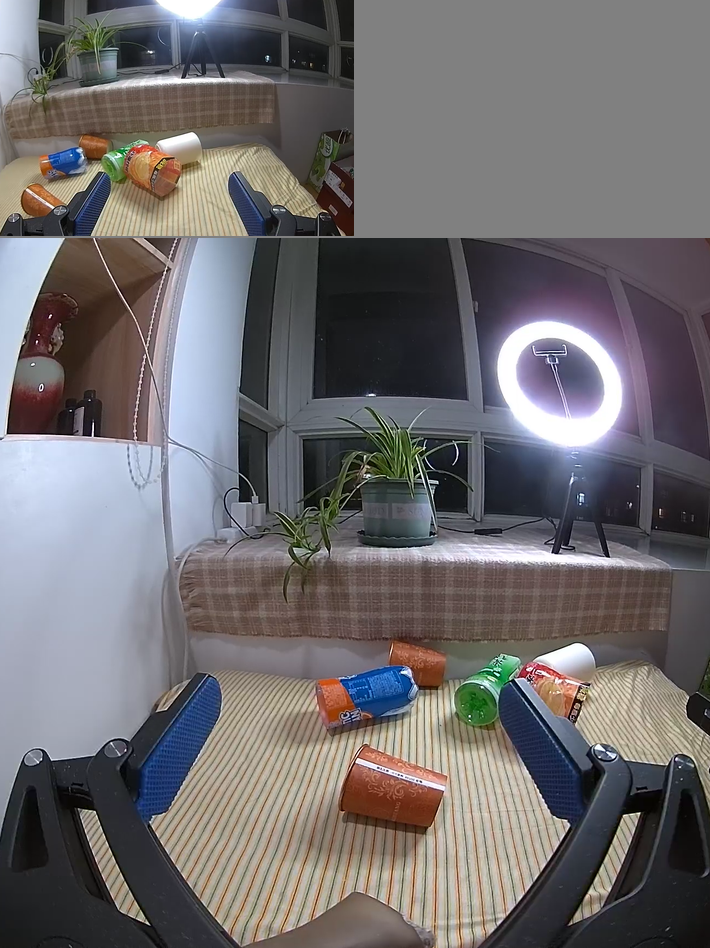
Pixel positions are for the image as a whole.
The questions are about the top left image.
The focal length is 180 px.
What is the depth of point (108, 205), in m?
0.309
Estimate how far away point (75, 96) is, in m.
0.446
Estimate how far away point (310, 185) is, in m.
0.575
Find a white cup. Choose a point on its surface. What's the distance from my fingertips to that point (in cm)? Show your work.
Where the fingertips would meet: at (171, 175), depth ≈ 12.9 cm
White cup: at (180, 147), depth ≈ 39.9 cm
Forward = object depth - fingertip depth = 39.9 - 12.9 = 27.0 cm
Right of the fingertips ≈ 2.3 cm
Down from the fingertips ≈ 1.3 cm
Total distance = √(forward² + right² + down²) = √(27.0² + 2.3² + 1.3²) = 27.1 cm
